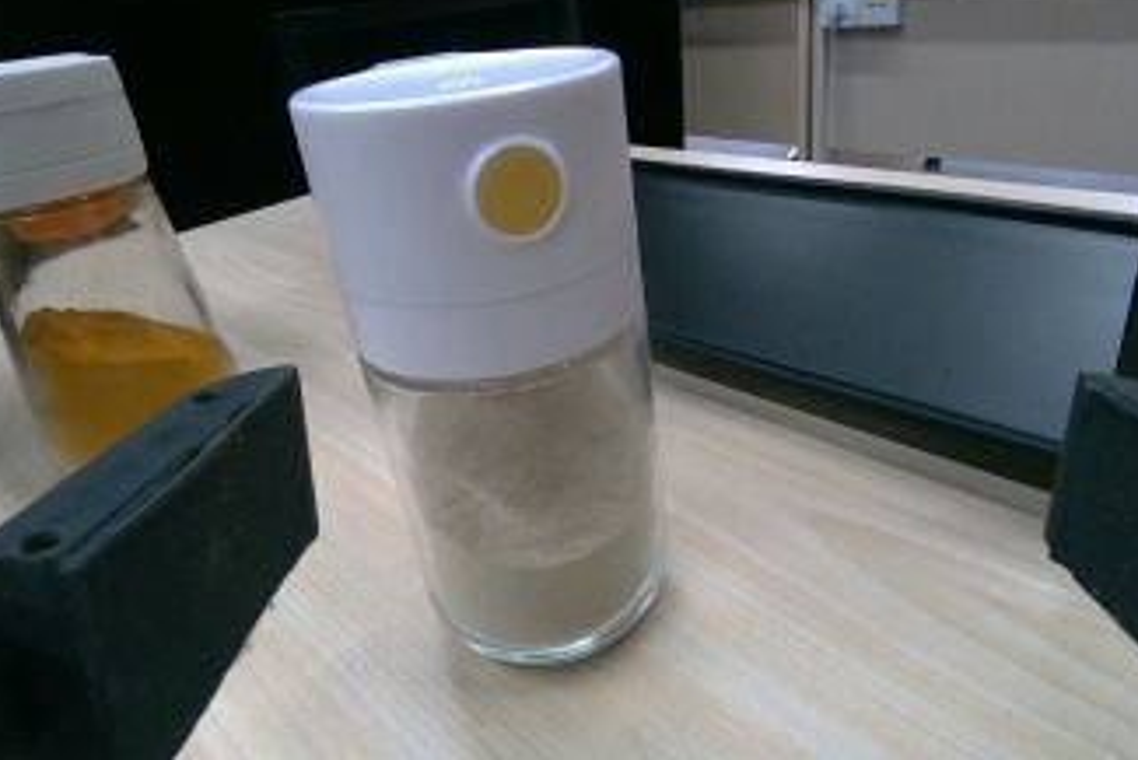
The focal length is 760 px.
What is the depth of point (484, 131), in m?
0.12
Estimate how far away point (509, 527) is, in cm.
15.7
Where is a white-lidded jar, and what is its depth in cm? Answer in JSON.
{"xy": [463, 145], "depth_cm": 11.6}
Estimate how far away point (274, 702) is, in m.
0.18
